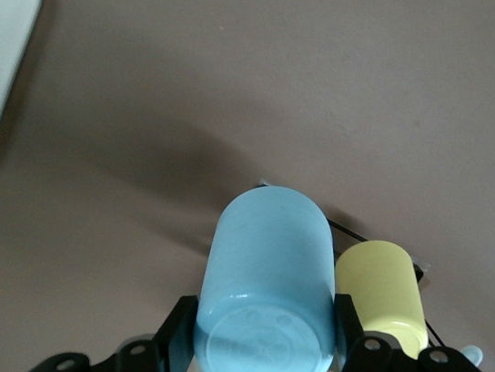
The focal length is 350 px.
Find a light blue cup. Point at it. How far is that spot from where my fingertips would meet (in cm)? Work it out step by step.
Where the fingertips would meet: at (266, 310), depth ≈ 16.4 cm
Light blue cup: at (264, 330), depth ≈ 13.1 cm
Ahead = object depth − fingertip depth = 13.1 − 16.4 = -3.3 cm
Right of the fingertips ≈ 0.1 cm
Down from the fingertips ≈ -0.5 cm
Straight-line distance = √(ahead² + right² + down²) = √((-3.3)² + 0.1² + (-0.5)²) = 3.3 cm
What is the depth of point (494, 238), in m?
0.44
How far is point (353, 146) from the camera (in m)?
0.39
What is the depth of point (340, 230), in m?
0.41
